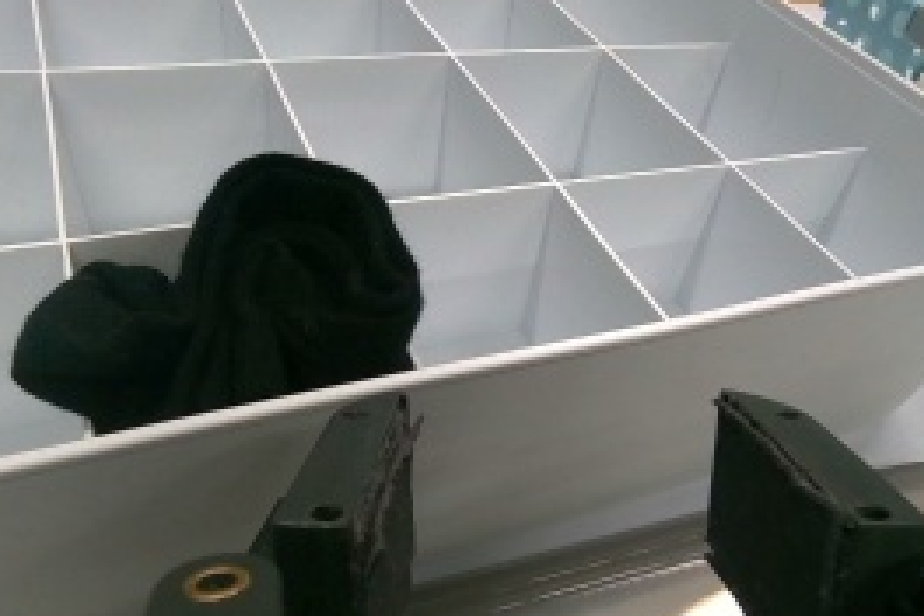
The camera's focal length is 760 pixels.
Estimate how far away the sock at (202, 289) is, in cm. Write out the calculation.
Real size: about 7.0 cm
Edges: (23, 327), (407, 247)
Size in pixels = sqrt((407 - 23)^2 + (327 - 247)^2) = 392 px
Depth = focal length * real size / size in pixels = 760 * 7.0 / 392 = 13.6 cm
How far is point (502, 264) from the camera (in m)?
0.221
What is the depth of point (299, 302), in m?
0.150
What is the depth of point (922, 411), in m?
0.255
